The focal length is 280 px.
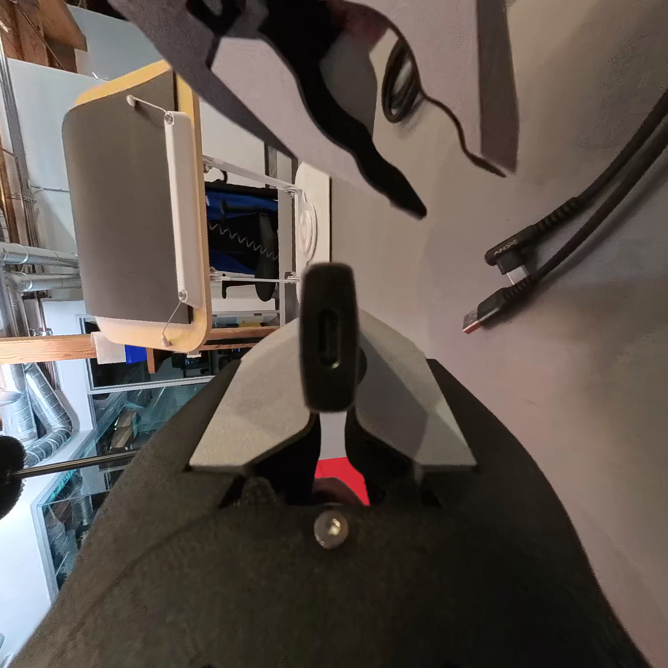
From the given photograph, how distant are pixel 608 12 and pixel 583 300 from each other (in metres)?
0.10

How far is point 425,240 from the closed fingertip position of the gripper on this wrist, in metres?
0.10

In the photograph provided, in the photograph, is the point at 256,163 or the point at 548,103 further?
the point at 256,163

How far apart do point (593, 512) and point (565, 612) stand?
109 millimetres

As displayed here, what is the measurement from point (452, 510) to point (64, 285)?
4.50 metres

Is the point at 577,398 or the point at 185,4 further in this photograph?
the point at 577,398

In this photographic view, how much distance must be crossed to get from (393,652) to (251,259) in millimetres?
2274

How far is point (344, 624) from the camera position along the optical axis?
0.04m

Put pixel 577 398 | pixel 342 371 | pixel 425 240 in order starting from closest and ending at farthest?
1. pixel 342 371
2. pixel 577 398
3. pixel 425 240

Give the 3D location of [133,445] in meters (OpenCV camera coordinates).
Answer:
(-3.466, 1.930, 4.851)

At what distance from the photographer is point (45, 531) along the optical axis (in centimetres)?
254.7

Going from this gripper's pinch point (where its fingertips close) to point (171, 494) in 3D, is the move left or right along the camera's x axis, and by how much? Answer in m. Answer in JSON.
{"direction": "left", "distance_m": 0.034}

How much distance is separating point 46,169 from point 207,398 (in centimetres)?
526.2

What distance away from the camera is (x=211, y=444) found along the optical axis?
67 mm

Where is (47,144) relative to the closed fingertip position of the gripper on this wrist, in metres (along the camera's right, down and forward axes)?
(-3.482, -2.287, 3.263)

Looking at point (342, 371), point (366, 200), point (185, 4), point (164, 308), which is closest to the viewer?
point (342, 371)

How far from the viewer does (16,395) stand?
2.40 metres

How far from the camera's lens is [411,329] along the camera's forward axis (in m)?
0.22

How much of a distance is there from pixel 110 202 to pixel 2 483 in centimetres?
192.7

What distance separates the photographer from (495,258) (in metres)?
0.14

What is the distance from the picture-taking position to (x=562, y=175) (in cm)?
11.8

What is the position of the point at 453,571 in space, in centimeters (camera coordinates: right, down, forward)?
(1.9, 3.7, 4.4)

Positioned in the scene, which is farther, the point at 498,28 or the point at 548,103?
the point at 548,103

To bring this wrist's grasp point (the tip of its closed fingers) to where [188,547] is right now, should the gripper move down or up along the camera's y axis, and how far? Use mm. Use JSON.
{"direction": "down", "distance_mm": 46}

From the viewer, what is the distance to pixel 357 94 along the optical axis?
0.390 feet

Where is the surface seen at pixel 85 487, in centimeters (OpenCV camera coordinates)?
(-305.3, 188.5, 344.7)

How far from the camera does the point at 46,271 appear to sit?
11.041 feet
